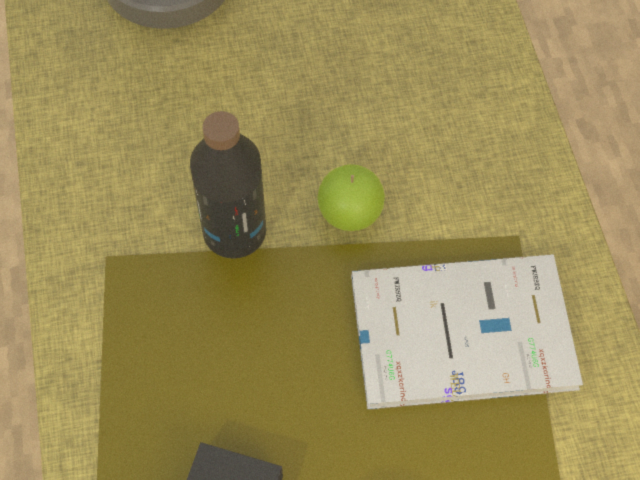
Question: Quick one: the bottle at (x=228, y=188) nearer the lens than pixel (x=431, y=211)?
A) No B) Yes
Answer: B

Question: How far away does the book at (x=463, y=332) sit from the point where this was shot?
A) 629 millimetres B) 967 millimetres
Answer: B

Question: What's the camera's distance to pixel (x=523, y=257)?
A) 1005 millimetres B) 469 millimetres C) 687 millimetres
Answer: A

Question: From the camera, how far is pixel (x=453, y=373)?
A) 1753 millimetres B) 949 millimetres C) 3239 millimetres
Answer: B

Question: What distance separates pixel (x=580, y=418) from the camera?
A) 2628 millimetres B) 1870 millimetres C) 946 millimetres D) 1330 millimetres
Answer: C

